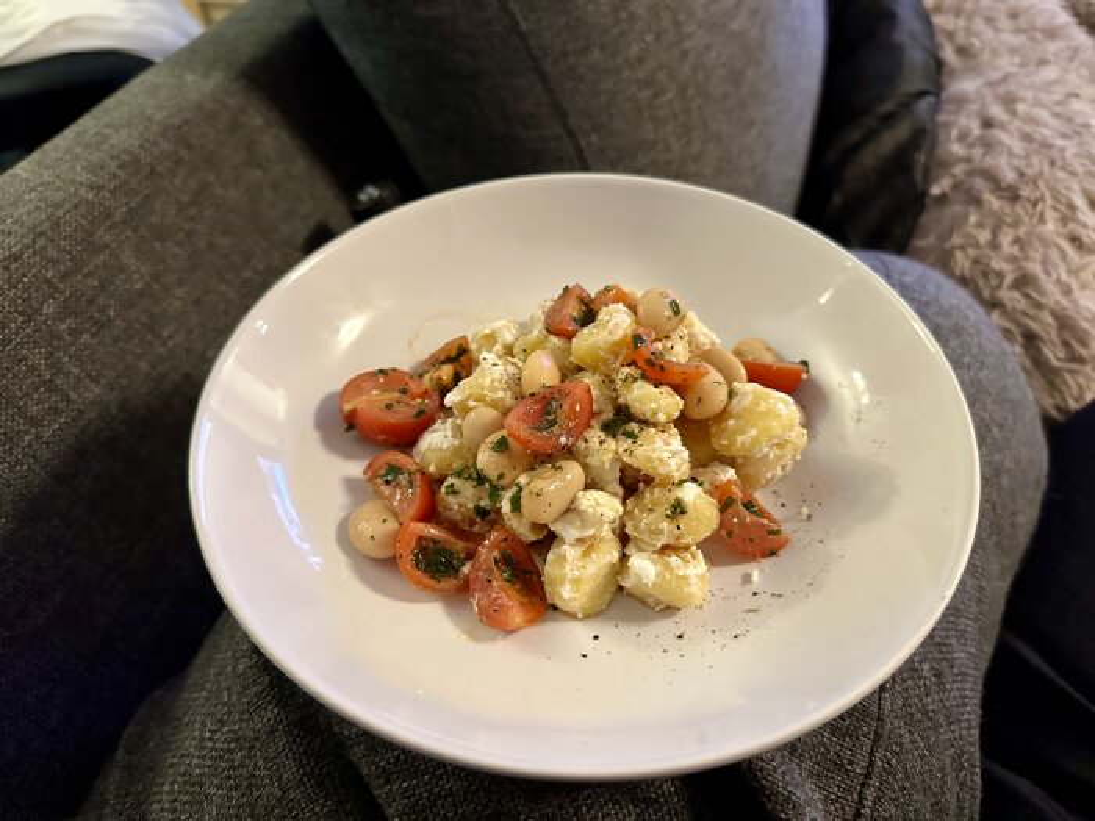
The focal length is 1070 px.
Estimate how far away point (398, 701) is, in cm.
28.6
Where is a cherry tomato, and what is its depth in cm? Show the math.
Pixel: (506, 582)
Edge pixels: (495, 527), (516, 629)
Size in the image = √((516 - 495)² + (629 - 527)²) = 104 px
Actual size ≈ 3.1 cm
Distance = focal length × actual size / size in the image = 1070 × 3.1 / 104 = 31.9 cm
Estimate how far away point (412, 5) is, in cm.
40.7
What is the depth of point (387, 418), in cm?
35.3
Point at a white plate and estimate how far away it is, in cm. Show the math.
Pixel: (629, 649)
Edge pixels: (191, 468), (973, 505)
Size in the image = √((973 - 191)² + (505 - 468)²) = 783 px
Actual size ≈ 24.1 cm
Distance = focal length × actual size / size in the image = 1070 × 24.1 / 783 = 32.9 cm
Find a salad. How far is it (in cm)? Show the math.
Pixel: (574, 458)
Edge pixels: (354, 510), (804, 421)
Size in the image = √((804 - 354)² + (510 - 421)²) = 459 px
Actual size ≈ 14.3 cm
Distance = focal length × actual size / size in the image = 1070 × 14.3 / 459 = 33.3 cm
